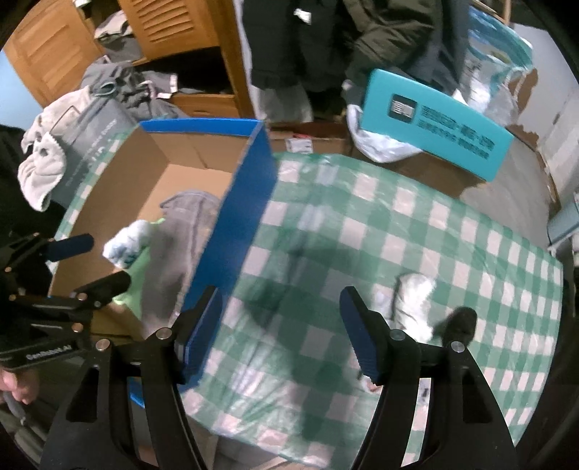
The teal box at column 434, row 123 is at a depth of 32 cm.
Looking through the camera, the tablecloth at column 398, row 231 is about 27 cm away.
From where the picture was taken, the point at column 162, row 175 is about 36 cm away.
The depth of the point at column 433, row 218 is 26 cm.
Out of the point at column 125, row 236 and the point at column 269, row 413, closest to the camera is the point at column 269, row 413.
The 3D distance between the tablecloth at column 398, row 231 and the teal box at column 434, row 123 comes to 26 cm.
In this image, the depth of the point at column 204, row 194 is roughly 25 cm.
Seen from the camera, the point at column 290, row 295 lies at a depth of 24 cm.
